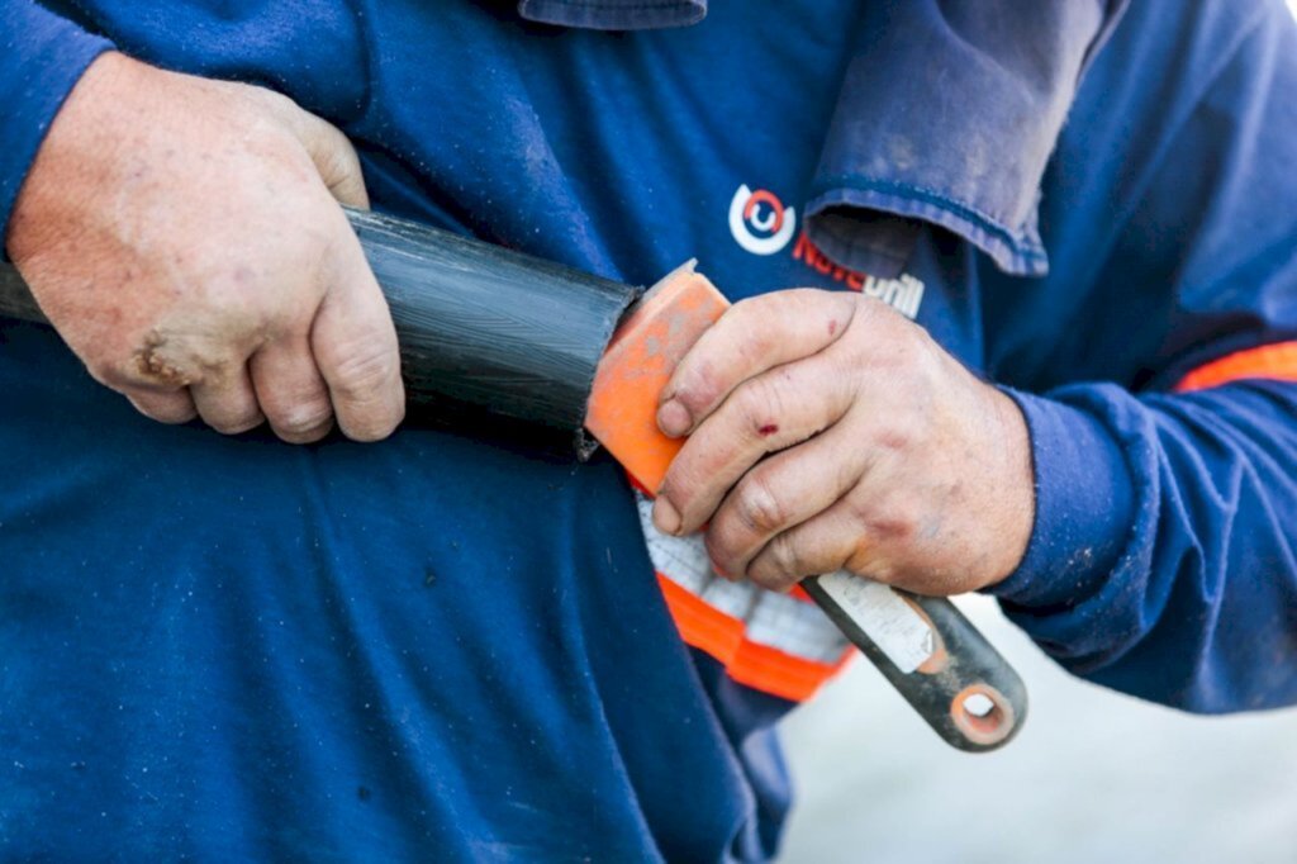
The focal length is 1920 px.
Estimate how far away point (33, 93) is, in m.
0.543
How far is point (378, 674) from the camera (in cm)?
62.3
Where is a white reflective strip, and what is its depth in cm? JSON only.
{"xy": [742, 597], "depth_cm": 68.4}
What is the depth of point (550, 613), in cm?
64.8
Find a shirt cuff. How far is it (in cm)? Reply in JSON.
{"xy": [1069, 507], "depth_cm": 64.8}
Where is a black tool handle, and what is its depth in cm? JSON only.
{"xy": [944, 665], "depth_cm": 63.3}
